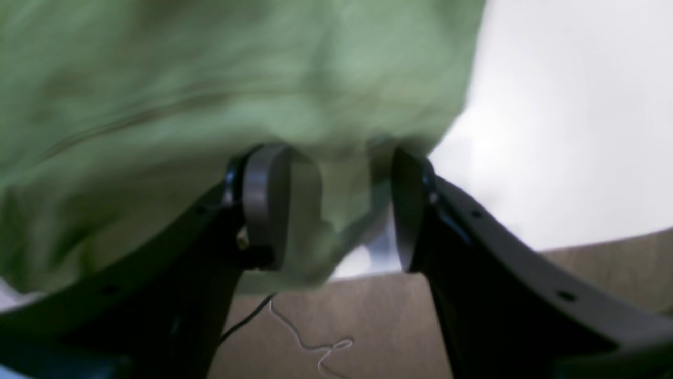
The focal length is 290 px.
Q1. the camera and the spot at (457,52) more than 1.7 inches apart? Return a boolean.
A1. true

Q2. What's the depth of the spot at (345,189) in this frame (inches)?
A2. ~5 inches

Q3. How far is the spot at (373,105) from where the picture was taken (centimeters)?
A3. ~11 centimeters

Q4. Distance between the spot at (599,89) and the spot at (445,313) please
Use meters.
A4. ~0.11 meters

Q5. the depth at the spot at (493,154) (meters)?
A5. ~0.13 meters

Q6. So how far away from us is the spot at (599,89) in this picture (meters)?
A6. ~0.11 meters

